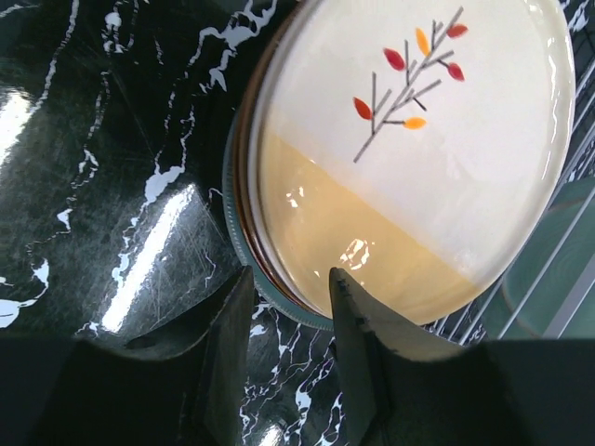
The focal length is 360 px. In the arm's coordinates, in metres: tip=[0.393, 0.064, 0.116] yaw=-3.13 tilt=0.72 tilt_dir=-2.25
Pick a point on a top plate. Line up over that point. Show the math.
Top plate: pixel (410, 137)
Where the gripper would land: (261, 245)
Offset right in the picture ≈ 0.082 m
Offset up in the picture ≈ 0.050 m
Picture right, in the arm's axes = (cos(yaw), sin(yaw)) = (cos(-3.13), sin(-3.13)) = (-1.000, -0.012)
Picture up, in the arm's axes = (-sin(yaw), cos(yaw)) = (0.012, -1.000)
Move = offset right × picture right + offset up × picture up = 0.082 × (-1.000, -0.012) + 0.050 × (0.012, -1.000) = (-0.081, -0.051) m
Goal = tip + move = (0.393, 0.064) + (-0.081, -0.051) = (0.312, 0.013) m
Distance to move = √((-0.081)² + (-0.051)²) = 0.096 m
Lined up to begin with (within 0.02 m)? 0.096 ≥ 0.02, so no
